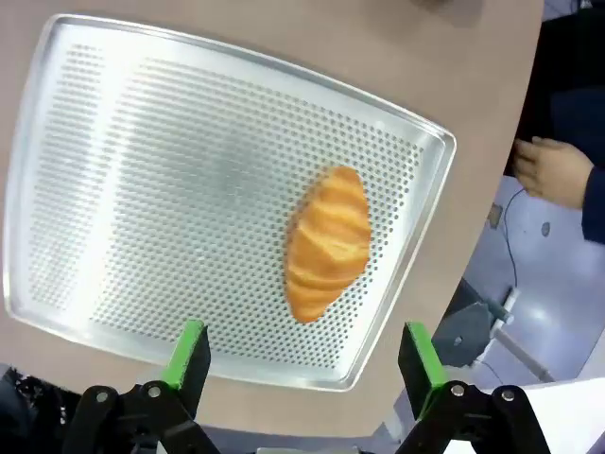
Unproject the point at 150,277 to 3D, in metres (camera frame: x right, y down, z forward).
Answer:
(-0.143, 0.041, 0.298)

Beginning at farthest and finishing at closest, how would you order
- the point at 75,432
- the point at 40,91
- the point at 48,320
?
the point at 48,320
the point at 40,91
the point at 75,432

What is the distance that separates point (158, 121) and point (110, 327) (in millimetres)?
209

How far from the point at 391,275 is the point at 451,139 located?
150mm

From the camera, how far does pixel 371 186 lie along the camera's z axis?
0.313m

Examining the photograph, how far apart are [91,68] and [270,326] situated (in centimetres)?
29.9

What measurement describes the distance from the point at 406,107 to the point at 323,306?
200 mm

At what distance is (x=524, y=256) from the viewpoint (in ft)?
5.070

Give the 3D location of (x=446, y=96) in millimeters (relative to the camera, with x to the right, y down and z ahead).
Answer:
(142, -136, 299)

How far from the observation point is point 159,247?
0.954 feet

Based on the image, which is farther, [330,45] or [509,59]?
[509,59]

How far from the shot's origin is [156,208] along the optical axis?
28.0cm

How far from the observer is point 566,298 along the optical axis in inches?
68.35

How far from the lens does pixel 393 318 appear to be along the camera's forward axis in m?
0.364

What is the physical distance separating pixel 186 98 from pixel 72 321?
0.823 feet

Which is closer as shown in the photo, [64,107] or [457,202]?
[64,107]

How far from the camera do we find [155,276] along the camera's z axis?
0.978 feet

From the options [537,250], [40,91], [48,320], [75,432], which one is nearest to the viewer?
[75,432]

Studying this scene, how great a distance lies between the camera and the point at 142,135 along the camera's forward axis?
0.260 meters

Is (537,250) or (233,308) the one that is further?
(537,250)

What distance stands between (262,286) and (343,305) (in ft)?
0.285

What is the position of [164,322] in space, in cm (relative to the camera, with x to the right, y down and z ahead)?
(-13.7, 8.7, 31.3)

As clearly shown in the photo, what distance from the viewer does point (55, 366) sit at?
0.308 m
